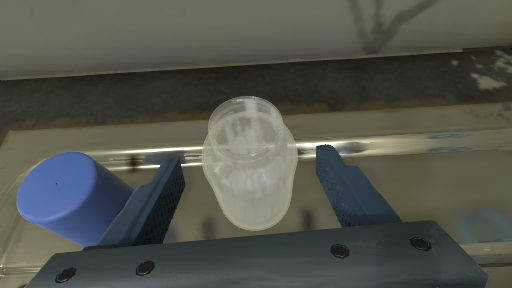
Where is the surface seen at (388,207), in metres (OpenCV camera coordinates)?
(0.051, 0.024, 0.100)

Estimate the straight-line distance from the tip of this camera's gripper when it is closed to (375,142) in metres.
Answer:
0.118

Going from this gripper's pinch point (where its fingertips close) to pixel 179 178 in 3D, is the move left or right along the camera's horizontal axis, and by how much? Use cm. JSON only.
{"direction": "left", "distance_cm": 4.1}

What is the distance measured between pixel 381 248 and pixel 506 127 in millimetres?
233

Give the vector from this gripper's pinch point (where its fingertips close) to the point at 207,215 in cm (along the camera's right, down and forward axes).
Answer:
(-3.3, 4.1, 3.5)

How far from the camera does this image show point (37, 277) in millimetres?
68

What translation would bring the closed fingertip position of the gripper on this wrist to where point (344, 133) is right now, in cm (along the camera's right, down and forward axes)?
(7.9, -2.2, 5.6)

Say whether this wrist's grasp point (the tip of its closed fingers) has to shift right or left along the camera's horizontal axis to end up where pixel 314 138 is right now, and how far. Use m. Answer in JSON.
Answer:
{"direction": "right", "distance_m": 0.053}

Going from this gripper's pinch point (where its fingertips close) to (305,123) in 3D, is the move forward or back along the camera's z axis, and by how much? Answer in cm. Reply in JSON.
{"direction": "forward", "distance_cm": 6.4}

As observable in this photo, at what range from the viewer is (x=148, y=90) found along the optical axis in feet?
0.857

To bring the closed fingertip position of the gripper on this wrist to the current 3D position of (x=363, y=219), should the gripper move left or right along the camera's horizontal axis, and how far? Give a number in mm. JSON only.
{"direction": "right", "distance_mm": 44}

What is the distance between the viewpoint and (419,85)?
0.247m

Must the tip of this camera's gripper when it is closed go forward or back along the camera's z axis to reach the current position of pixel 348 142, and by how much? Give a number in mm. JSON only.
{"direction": "forward", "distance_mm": 54}

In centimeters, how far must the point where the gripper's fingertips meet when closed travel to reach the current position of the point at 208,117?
9.3

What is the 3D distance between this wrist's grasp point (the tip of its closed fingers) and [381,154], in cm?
12.2

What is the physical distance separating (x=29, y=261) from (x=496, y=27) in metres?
0.442

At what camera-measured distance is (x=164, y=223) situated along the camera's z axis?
12.5 cm

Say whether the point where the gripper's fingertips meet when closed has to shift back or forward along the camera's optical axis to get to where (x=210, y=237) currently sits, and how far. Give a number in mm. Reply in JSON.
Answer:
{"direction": "forward", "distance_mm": 26}

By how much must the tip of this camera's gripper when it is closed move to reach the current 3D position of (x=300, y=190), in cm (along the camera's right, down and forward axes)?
(3.9, 2.3, 4.2)

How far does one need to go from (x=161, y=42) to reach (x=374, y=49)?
0.694ft
